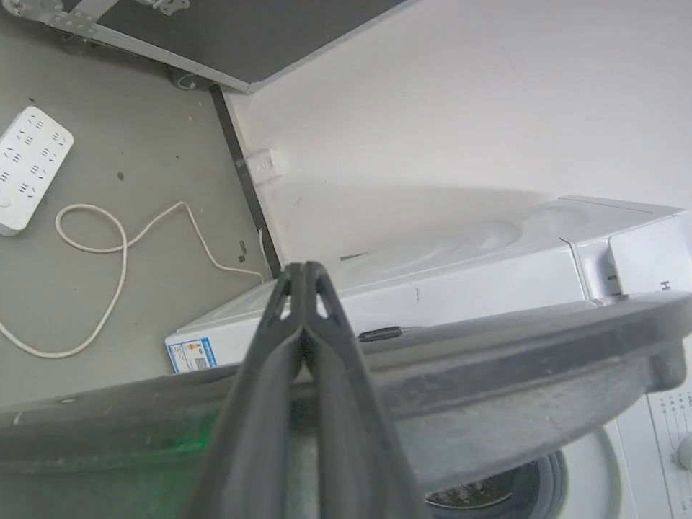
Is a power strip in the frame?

yes

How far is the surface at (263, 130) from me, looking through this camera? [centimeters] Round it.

118 cm

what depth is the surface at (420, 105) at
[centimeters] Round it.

102 cm

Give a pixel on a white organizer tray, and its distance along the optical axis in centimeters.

not in frame

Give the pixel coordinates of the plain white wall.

(460, 94)

